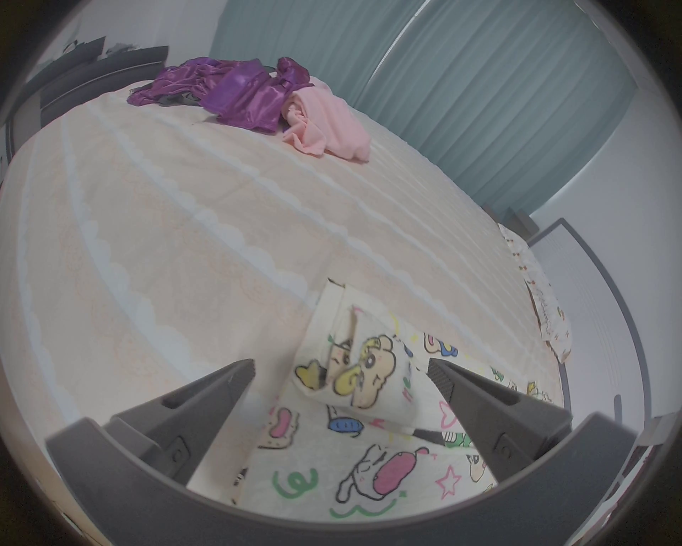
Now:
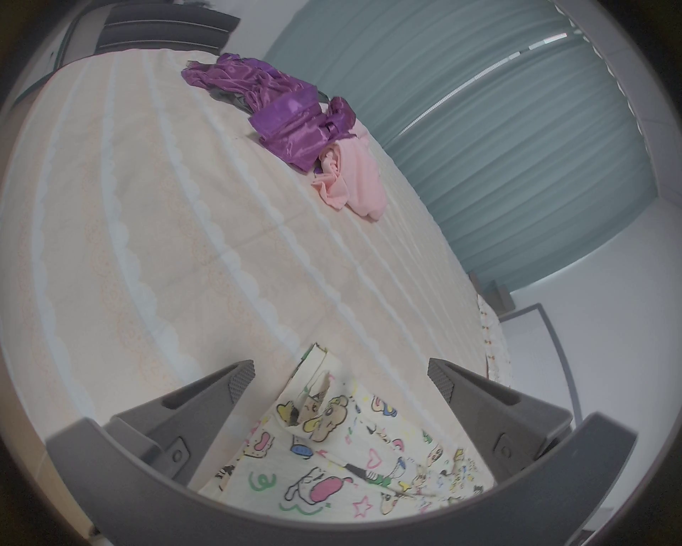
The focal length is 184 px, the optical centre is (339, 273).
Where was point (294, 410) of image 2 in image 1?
[322, 370]
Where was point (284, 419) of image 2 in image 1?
[308, 385]
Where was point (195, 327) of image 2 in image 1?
[173, 292]
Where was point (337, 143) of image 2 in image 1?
[295, 93]
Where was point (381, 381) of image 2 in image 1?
[426, 317]
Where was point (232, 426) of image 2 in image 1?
[238, 409]
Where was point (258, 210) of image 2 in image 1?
[229, 170]
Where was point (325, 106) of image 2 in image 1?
[274, 73]
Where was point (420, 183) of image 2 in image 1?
[403, 130]
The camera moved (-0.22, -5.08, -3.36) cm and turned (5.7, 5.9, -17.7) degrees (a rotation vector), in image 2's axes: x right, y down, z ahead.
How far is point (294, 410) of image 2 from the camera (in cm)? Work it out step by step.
In image 1: (322, 370)
Lens distortion: too large to triangulate
Depth ≈ 12.5 cm
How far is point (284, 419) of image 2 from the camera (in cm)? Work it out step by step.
In image 1: (308, 385)
Lens distortion: too large to triangulate
Depth ≈ 11.6 cm
